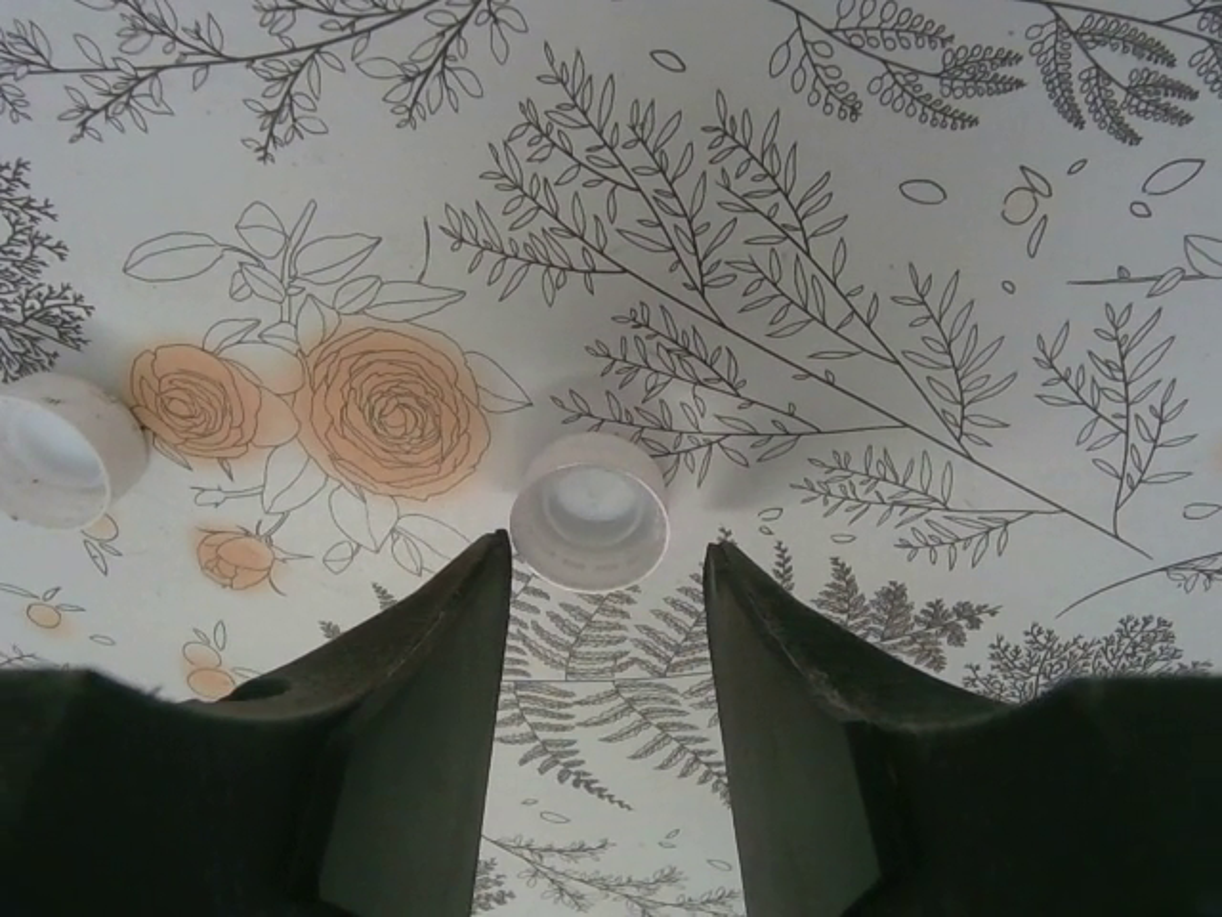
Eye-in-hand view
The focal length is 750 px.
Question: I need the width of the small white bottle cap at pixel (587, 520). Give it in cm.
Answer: 3.1 centimetres

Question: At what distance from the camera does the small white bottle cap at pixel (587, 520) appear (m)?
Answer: 0.157 metres

